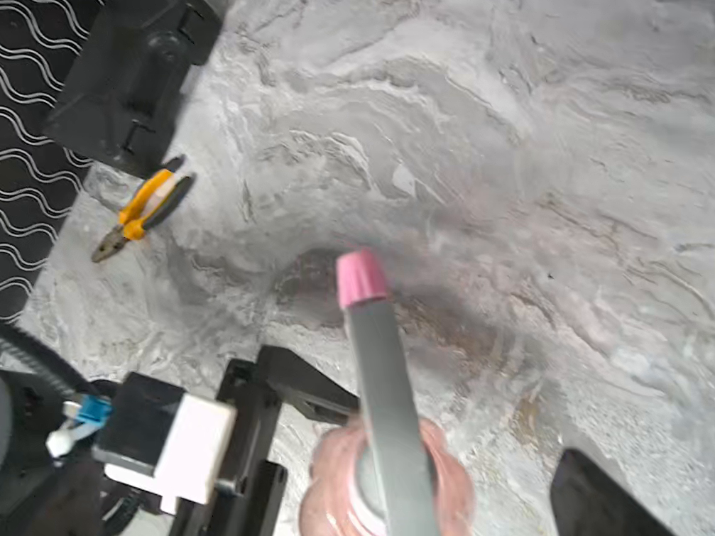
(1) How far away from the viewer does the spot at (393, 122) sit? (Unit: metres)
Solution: 0.491 metres.
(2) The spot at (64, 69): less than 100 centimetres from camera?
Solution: Yes.
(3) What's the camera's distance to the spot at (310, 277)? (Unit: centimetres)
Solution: 49.1 centimetres.
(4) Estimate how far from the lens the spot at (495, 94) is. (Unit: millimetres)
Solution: 455 millimetres.
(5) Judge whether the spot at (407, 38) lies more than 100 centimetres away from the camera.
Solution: No.
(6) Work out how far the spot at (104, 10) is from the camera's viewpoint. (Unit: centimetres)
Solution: 63.0 centimetres.
